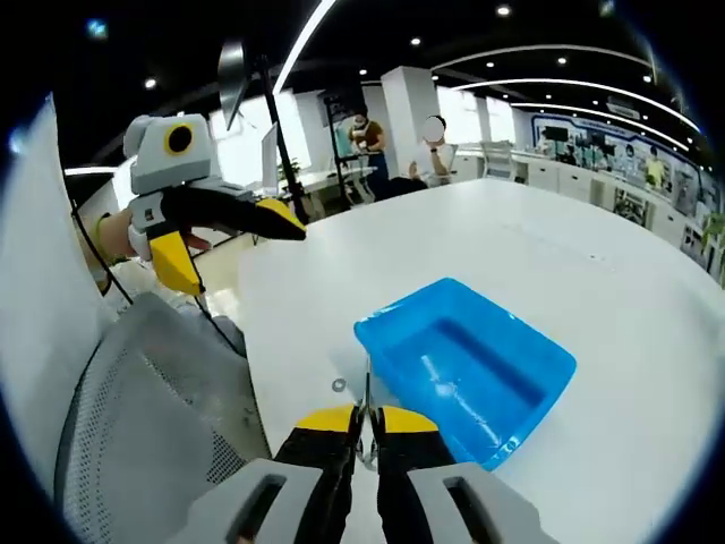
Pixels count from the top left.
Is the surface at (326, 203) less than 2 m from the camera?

nope

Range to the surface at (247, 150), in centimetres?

313.2 cm

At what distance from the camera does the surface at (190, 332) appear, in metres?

0.216 m

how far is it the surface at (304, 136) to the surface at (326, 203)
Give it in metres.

1.905 m

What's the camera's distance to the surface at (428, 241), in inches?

18.2 in

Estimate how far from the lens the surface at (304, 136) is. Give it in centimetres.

347.3 cm

